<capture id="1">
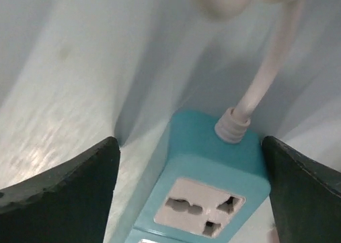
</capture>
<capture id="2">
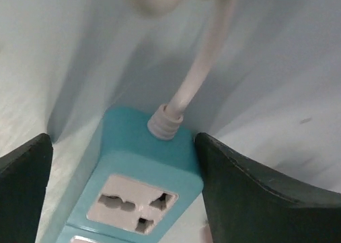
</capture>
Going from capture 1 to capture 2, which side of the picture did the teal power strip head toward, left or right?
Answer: left
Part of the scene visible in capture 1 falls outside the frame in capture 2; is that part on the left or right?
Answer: left
